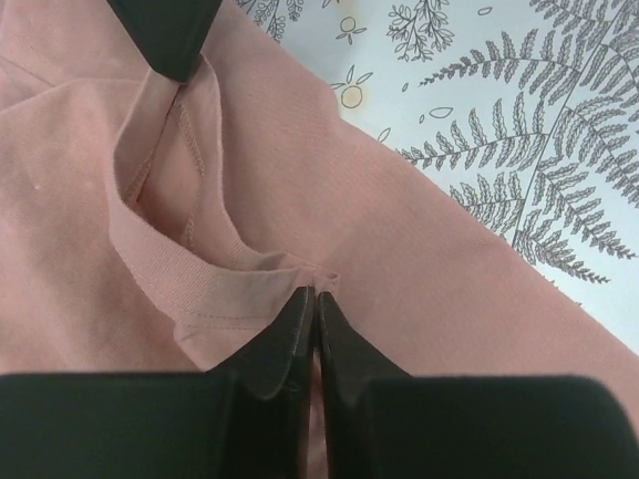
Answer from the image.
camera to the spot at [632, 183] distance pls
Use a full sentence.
The estimated depth of the spot at [632, 183] from the camera is 152 mm.
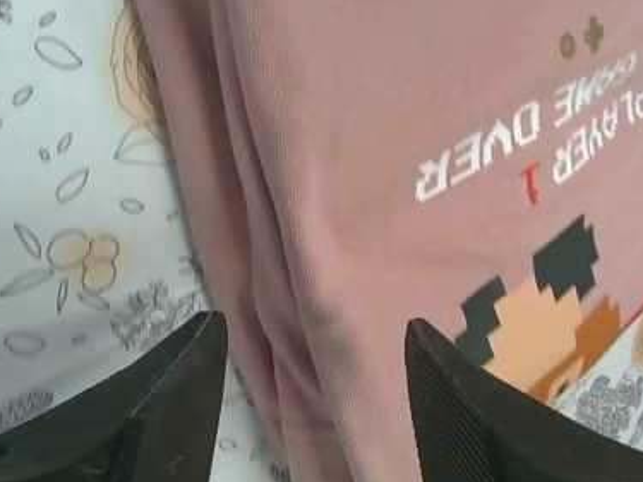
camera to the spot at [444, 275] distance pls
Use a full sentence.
The estimated depth of the spot at [444, 275] from the camera is 191 mm.
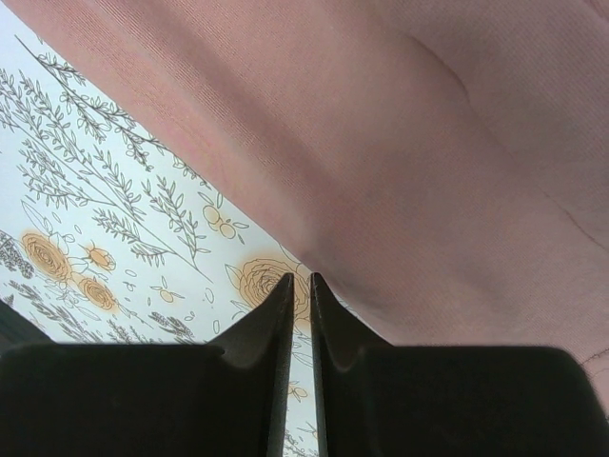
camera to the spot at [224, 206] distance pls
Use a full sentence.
The estimated depth of the spot at [224, 206] from the camera is 167 mm.
